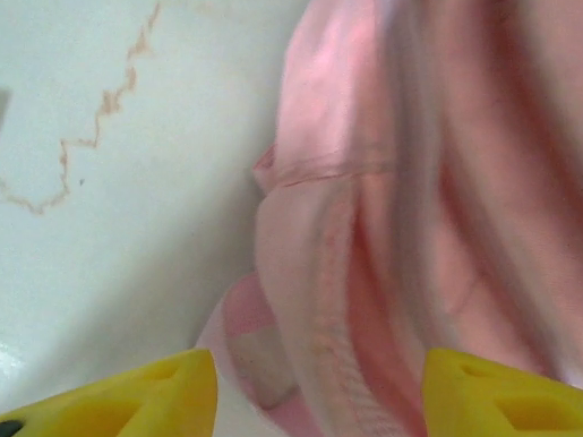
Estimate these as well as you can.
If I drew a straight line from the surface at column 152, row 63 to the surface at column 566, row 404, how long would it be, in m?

Roughly 0.156 m.

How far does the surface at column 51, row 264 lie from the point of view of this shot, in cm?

Roughly 15.5 cm.

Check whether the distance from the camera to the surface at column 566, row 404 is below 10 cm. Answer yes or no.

Yes.

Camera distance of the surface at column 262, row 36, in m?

Roughly 0.170 m.

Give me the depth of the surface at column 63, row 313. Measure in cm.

Roughly 15.7 cm.

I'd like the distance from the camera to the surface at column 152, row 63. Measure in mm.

Roughly 160 mm.

